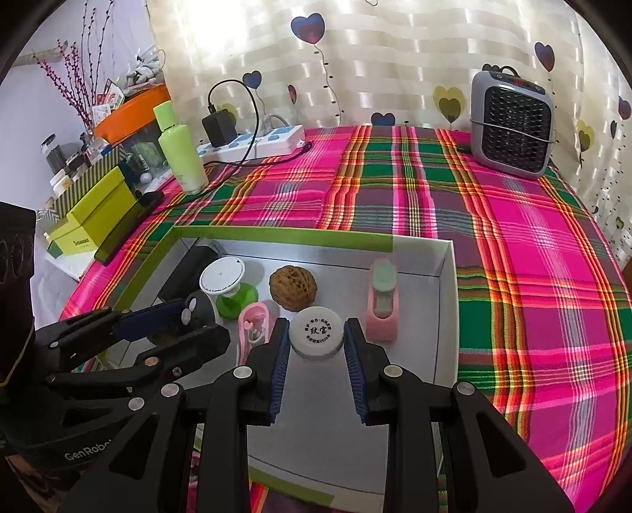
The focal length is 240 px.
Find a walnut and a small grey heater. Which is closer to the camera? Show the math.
Walnut: at (292, 285), depth ≈ 14.7 cm
Small grey heater: at (499, 137), depth ≈ 19.8 cm
Compare the depths: 14.7 < 19.8
Answer: walnut
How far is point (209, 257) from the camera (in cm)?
19.1
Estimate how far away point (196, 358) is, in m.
0.102
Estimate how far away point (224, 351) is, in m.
0.124
